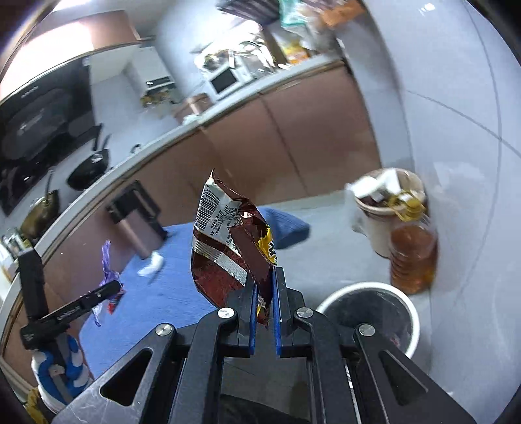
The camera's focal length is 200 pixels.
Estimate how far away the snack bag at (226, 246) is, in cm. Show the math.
Real size ≈ 5.8 cm
Edges: (192, 242), (275, 252)
Size in the image = √((275 − 192)² + (252 − 242)²) = 84 px
Depth = focal length × real size ÷ size in the image = 200 × 5.8 ÷ 84 = 13.8 cm
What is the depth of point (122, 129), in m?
1.127
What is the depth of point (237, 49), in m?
1.017
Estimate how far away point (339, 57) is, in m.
0.588
